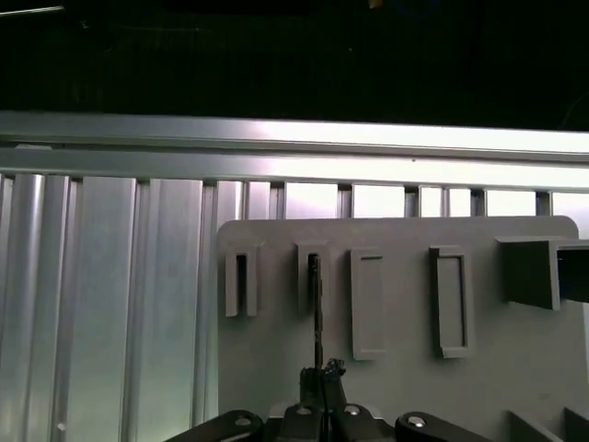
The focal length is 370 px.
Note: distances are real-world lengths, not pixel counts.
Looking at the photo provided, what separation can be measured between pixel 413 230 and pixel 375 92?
90.7 cm

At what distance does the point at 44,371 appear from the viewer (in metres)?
0.204

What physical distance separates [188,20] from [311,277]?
1.059 metres

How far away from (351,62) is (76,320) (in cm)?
100.6

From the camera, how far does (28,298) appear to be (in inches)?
8.09

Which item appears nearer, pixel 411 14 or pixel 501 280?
pixel 501 280

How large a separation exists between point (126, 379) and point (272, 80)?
942mm

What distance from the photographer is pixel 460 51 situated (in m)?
1.031

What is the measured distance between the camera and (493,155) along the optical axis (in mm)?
219

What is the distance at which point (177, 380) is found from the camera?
0.671 feet

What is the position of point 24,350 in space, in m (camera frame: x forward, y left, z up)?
(0.204, 0.152, -0.070)

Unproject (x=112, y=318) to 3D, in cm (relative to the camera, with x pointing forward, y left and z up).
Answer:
(20.6, 10.2, -5.2)

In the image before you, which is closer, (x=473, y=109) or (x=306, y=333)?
(x=306, y=333)

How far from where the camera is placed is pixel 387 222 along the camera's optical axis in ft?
0.678

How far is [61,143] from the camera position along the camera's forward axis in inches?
8.31

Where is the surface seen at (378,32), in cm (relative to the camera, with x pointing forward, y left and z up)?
(103.0, -24.3, 55.0)

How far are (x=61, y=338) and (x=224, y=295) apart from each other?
96 millimetres

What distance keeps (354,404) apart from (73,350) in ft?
0.560

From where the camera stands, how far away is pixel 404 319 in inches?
8.01

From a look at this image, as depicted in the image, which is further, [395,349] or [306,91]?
[306,91]

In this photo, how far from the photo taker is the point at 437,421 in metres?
0.105
